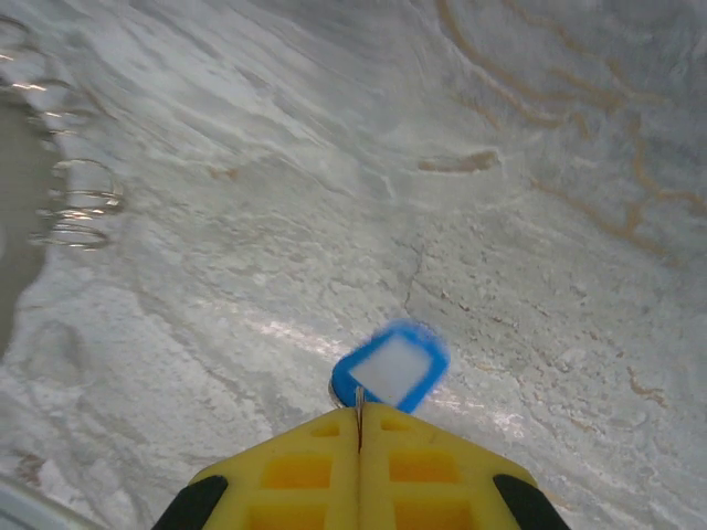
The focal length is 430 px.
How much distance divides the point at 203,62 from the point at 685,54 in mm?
146

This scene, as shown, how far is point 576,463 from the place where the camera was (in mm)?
139

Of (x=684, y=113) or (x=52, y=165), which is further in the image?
(x=52, y=165)

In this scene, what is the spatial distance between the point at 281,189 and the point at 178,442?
11.3cm

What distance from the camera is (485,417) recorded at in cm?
14.4

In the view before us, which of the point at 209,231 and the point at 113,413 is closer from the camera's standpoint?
the point at 209,231

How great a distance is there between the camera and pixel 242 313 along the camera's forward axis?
0.160 metres

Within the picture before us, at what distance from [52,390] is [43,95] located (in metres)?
0.124

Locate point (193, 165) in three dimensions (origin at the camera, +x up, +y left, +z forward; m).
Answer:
(0.036, 0.058, 0.155)

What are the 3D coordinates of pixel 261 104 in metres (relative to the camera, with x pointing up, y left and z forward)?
(0.055, 0.032, 0.146)

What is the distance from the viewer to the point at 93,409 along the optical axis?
0.184 metres

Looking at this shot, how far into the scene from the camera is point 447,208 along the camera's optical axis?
0.448 ft

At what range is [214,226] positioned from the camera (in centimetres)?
15.7

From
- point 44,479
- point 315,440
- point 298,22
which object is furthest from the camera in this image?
point 44,479

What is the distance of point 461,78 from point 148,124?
11.1cm

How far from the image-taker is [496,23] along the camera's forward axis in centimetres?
12.5

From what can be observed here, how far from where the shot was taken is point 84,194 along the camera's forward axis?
168 millimetres

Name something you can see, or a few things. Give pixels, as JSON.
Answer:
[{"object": "blue key", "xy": [392, 367]}]
